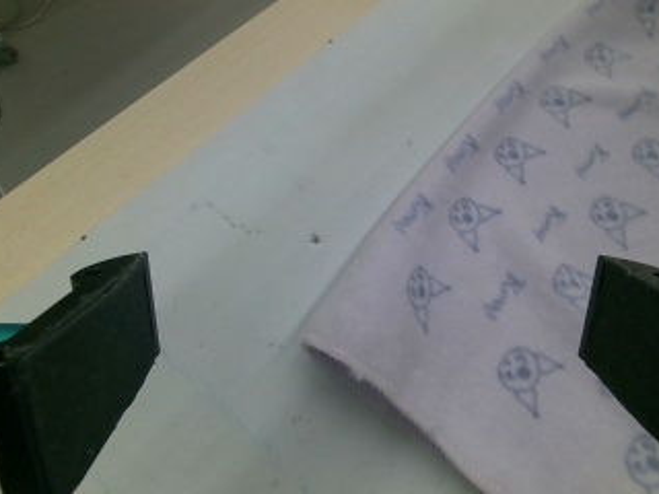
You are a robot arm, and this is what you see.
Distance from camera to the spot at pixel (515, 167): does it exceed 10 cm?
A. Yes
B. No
A
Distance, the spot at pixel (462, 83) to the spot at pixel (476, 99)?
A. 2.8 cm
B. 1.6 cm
B
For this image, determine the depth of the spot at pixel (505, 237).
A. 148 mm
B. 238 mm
B
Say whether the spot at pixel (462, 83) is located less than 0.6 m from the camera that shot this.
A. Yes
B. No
A
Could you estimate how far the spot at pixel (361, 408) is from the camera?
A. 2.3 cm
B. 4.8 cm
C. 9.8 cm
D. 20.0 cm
D
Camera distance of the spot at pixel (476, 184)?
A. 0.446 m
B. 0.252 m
B
